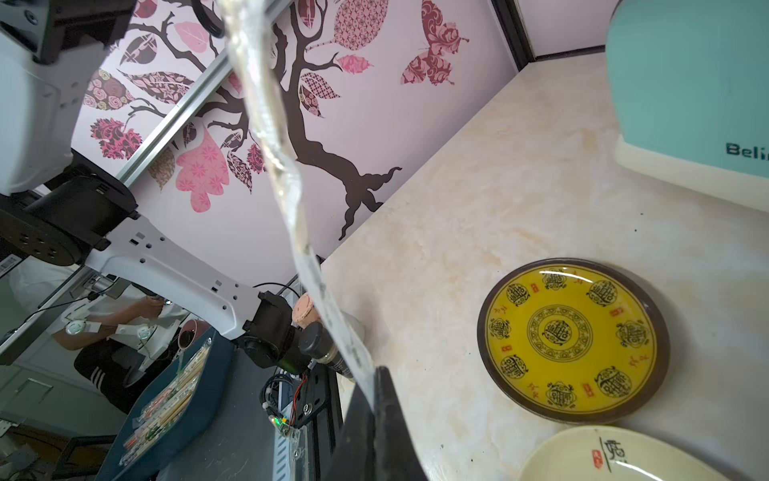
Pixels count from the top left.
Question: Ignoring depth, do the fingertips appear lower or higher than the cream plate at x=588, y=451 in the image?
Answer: Higher

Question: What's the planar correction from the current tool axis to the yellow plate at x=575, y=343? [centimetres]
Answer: Right 18.6 centimetres, down 11.1 centimetres

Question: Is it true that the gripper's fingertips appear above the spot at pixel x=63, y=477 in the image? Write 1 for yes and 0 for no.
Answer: 1

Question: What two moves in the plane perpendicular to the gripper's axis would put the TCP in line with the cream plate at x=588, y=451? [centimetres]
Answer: Right 15.9 centimetres, down 13.9 centimetres

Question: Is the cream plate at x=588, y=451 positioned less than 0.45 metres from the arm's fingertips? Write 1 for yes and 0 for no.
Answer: 1

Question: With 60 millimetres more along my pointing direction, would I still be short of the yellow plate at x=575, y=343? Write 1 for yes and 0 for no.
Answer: 1

